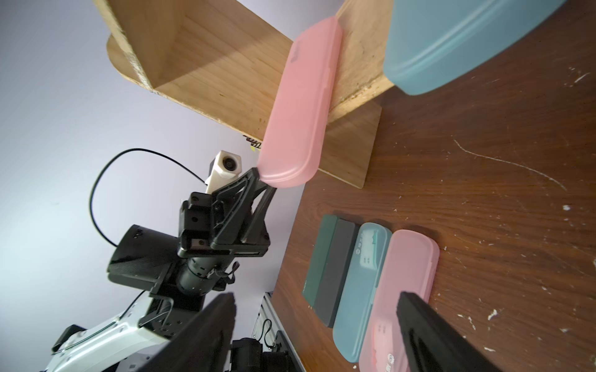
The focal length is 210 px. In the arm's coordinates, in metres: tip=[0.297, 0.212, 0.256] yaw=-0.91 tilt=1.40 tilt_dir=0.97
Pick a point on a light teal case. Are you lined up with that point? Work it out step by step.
Light teal case: at (367, 261)
Spot straight below the gripper: (546, 352)
Offset right in the picture ≈ -0.171 m
Offset up in the picture ≈ 0.144 m
Picture right, in the arm's axes = (cos(yaw), sin(yaw)) = (cos(-0.91), sin(-0.91)) = (0.614, -0.790)
Picture up, in the arm's axes = (-sin(yaw), cos(yaw)) = (0.790, 0.614)
Move = offset right * picture right + offset up * picture up = -0.171 * (0.614, -0.790) + 0.144 * (0.790, 0.614) = (0.009, 0.224) m
Goal = tip + move = (0.297, 0.212) + (0.009, 0.224) = (0.306, 0.436) m
Distance to move = sqrt(0.009^2 + 0.224^2) = 0.224 m
Lined up (within 0.02 m)? 0.224 >= 0.02, so no
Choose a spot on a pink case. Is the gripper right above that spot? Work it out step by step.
Pink case: at (295, 133)
Spot straight below the gripper: (546, 352)
Offset right in the picture ≈ -0.021 m
Offset up in the picture ≈ 0.156 m
Picture right, in the arm's axes = (cos(yaw), sin(yaw)) = (cos(-0.91), sin(-0.91)) = (0.614, -0.790)
Picture up, in the arm's axes = (-sin(yaw), cos(yaw)) = (0.790, 0.614)
Move = offset right * picture right + offset up * picture up = -0.021 * (0.614, -0.790) + 0.156 * (0.790, 0.614) = (0.110, 0.112) m
Goal = tip + move = (0.297, 0.212) + (0.110, 0.112) = (0.407, 0.324) m
Distance to move = sqrt(0.110^2 + 0.112^2) = 0.157 m
Lined up (within 0.02 m)? 0.157 >= 0.02, so no
